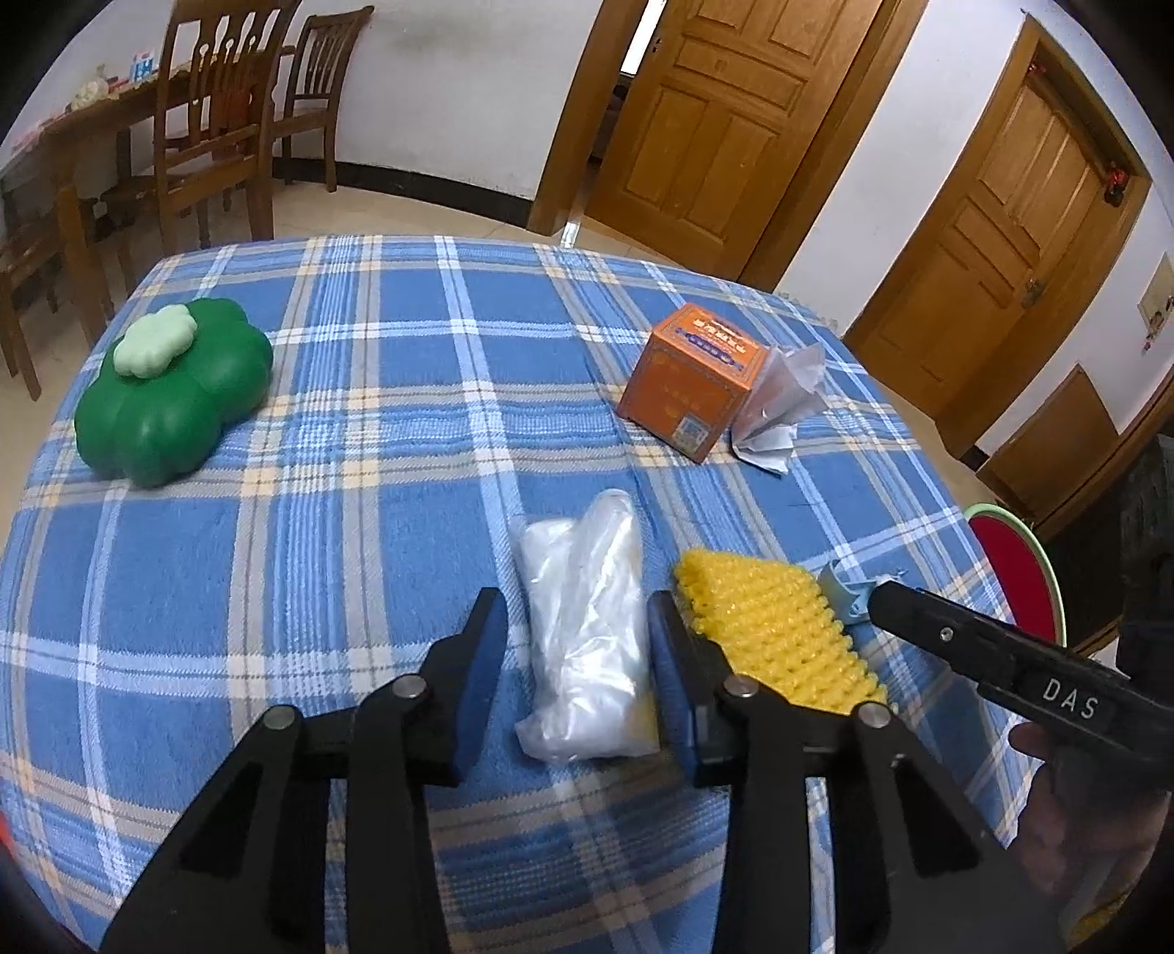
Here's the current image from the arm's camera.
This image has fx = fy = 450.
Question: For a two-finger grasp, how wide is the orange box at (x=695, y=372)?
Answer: 4.3 cm, roughly.

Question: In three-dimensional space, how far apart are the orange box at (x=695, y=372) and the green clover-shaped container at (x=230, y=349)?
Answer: Close to 17.9 cm.

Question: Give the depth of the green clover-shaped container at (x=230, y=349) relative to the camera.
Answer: 12.5 cm from the camera.

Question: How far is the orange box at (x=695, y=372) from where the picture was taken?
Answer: 16.5 cm from the camera.

